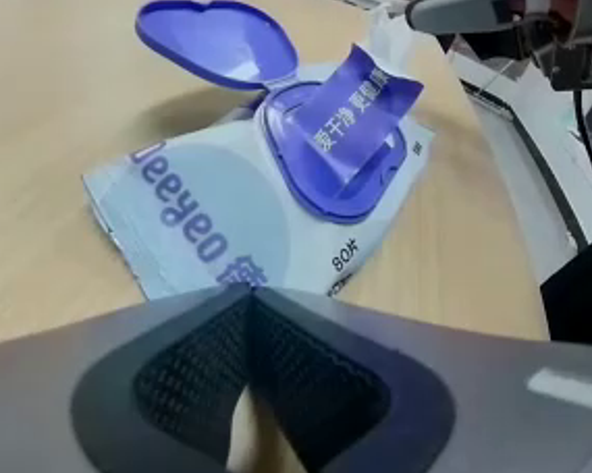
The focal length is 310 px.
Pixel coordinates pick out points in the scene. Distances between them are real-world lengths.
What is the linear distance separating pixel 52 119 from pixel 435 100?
1.342ft

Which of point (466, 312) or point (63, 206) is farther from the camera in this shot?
point (466, 312)

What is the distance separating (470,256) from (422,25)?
0.548 feet

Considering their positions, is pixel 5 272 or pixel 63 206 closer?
pixel 5 272

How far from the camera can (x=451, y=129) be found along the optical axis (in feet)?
1.03

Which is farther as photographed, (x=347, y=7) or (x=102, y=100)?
(x=347, y=7)

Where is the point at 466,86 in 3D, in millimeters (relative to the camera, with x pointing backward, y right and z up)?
(-3278, 2103, 1653)

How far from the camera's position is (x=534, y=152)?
2.60 metres

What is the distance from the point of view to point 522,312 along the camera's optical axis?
0.18 m

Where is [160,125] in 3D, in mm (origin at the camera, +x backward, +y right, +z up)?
(-186, -90, 71)

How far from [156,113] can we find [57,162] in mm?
79

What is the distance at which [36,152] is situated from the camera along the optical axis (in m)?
0.14

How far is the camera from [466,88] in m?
3.27

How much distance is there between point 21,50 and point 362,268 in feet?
1.09

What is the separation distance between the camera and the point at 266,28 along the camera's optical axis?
0.16m

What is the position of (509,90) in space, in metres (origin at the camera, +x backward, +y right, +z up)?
(-3.171, 2.631, 1.550)

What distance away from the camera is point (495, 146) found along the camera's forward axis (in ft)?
8.52

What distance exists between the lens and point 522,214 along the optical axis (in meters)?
2.02

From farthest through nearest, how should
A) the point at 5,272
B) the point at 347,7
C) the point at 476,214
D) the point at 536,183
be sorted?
the point at 536,183, the point at 347,7, the point at 476,214, the point at 5,272

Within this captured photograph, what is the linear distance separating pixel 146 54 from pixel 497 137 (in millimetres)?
3336

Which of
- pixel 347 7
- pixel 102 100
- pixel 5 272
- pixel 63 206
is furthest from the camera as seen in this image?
pixel 347 7

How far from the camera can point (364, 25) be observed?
1.874 feet

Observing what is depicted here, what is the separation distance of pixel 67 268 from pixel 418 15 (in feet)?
0.89
